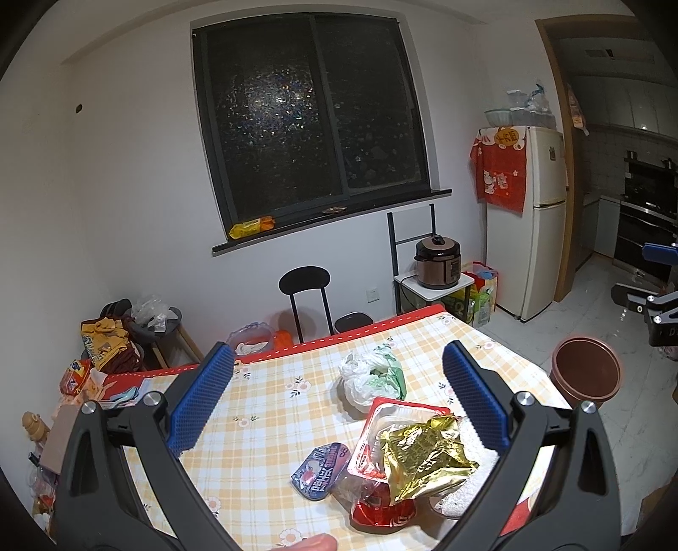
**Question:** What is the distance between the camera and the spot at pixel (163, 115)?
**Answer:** Approx. 0.95 m

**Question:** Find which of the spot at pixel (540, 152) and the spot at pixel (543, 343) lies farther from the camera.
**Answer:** The spot at pixel (543, 343)

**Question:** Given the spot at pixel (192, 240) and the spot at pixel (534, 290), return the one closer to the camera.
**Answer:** The spot at pixel (192, 240)

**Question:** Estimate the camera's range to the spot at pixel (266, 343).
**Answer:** Approx. 1.33 m

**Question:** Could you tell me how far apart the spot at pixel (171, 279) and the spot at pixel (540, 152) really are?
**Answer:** Approx. 2.27 m

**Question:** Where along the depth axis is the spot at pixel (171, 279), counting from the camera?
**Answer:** Approx. 1.25 m

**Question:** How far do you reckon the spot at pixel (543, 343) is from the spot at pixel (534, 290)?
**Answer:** Approx. 0.38 m

